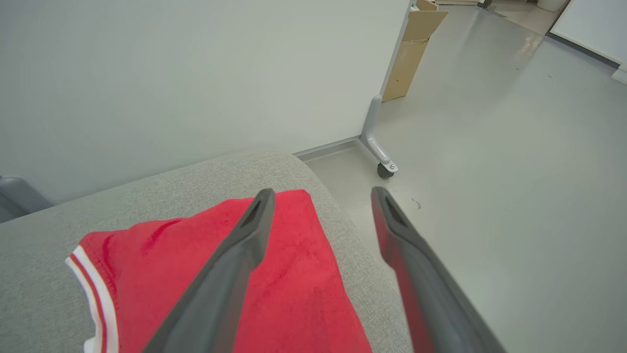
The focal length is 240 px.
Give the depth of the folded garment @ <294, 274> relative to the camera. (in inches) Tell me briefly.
The distance from the camera to the folded garment @ <294, 274> is 9.9 inches.
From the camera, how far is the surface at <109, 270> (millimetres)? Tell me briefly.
The estimated depth of the surface at <109, 270> from the camera is 190 millimetres.
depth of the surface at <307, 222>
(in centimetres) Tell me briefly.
From the viewpoint of this photo, the surface at <307, 222> is 29.5 centimetres away.
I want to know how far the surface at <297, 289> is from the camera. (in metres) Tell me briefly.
Measured from the camera, the surface at <297, 289> is 0.244 metres away.
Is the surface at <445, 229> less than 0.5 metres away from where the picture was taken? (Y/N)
N
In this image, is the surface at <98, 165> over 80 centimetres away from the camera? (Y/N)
N
